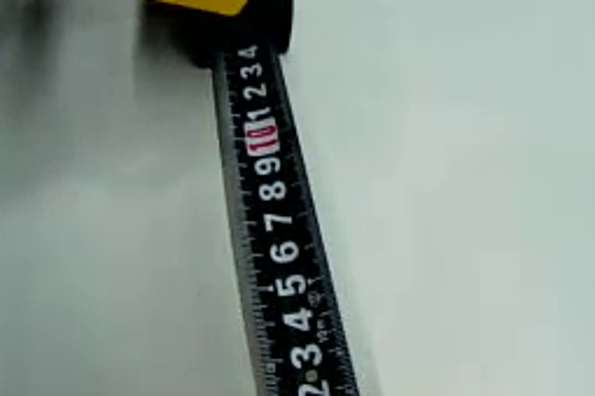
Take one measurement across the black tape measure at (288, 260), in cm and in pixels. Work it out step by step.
True size ≈ 2.3 cm
Opposite edges: (240, 268), (325, 254)
Size in pixels = √((325 - 240)² + (268 - 254)²) = 86 px
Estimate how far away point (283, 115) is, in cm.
15.9
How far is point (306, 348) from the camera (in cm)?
12.1
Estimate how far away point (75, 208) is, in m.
0.16
